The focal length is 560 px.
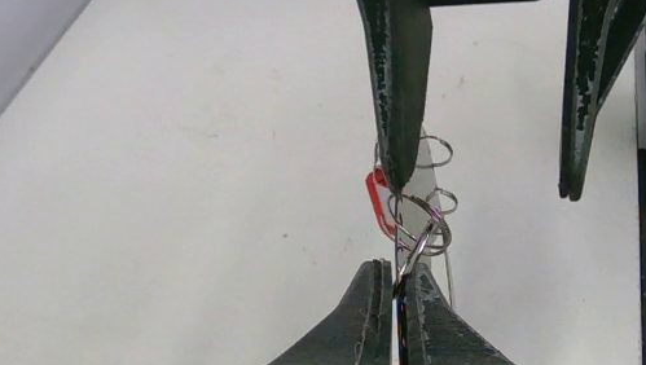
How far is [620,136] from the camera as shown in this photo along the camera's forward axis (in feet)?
1.560

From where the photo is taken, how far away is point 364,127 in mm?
568

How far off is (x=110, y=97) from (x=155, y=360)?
35.6 centimetres

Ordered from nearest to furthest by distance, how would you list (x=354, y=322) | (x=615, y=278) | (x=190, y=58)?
(x=354, y=322), (x=615, y=278), (x=190, y=58)

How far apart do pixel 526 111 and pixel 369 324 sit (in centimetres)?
47.2

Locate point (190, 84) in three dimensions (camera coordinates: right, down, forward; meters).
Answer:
(-0.148, -0.112, 0.681)

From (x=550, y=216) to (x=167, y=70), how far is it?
1.578 ft

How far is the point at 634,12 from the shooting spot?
0.502ft

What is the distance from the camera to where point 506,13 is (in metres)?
0.612

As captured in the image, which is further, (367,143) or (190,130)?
(190,130)

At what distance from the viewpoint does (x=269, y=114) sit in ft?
2.016

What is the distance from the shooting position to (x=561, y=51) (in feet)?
1.833

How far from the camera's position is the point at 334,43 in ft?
2.166

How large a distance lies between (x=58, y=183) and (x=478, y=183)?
1.439 ft

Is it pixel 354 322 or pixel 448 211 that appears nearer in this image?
pixel 354 322

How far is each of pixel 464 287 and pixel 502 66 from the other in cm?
25.4

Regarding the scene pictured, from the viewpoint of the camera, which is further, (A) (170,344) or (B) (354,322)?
(A) (170,344)

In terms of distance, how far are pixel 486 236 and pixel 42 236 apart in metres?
0.433

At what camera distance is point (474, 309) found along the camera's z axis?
419mm

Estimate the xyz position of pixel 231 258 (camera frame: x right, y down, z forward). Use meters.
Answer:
(-0.079, 0.067, 0.514)

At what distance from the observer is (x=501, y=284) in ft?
1.396

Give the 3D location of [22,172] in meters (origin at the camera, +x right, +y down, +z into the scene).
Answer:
(-0.323, -0.009, 0.664)

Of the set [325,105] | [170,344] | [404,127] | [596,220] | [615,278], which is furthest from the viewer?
[325,105]
